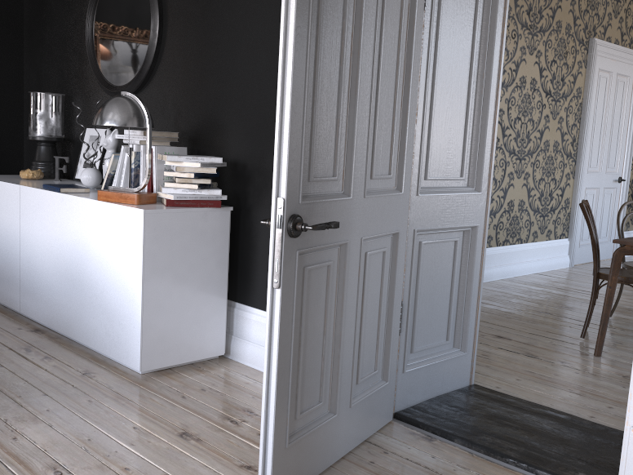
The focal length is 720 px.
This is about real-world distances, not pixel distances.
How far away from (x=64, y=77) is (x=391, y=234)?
3.44 metres

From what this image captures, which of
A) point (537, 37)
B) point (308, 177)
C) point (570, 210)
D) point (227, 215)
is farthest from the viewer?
point (570, 210)

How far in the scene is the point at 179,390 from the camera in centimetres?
359

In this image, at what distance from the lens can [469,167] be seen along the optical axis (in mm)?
3680

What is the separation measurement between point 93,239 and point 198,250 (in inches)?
24.0

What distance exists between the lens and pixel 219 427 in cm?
317

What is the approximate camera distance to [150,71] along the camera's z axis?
461cm

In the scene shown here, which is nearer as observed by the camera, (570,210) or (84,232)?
(84,232)

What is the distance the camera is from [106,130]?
4550mm

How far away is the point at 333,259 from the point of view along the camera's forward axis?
2703 mm

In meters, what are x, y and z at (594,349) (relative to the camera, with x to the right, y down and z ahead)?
(1.84, 0.74, 4.84)

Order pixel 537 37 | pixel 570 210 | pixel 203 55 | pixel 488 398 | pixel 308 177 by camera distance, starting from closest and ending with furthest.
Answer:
pixel 308 177 < pixel 488 398 < pixel 203 55 < pixel 537 37 < pixel 570 210

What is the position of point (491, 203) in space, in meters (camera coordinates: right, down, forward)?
(1.68, -0.33, 7.02)

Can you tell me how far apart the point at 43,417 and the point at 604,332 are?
3.39m

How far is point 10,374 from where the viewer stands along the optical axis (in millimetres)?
3667

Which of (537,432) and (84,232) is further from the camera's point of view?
(84,232)

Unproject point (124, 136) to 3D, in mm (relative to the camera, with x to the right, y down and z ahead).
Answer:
(-1128, -591, 4222)

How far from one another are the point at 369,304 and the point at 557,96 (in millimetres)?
5444

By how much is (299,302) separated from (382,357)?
850 mm

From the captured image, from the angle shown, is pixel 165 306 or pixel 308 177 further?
pixel 165 306

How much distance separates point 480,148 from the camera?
12.1ft

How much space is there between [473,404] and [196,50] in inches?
99.7

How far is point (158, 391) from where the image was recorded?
3559 mm
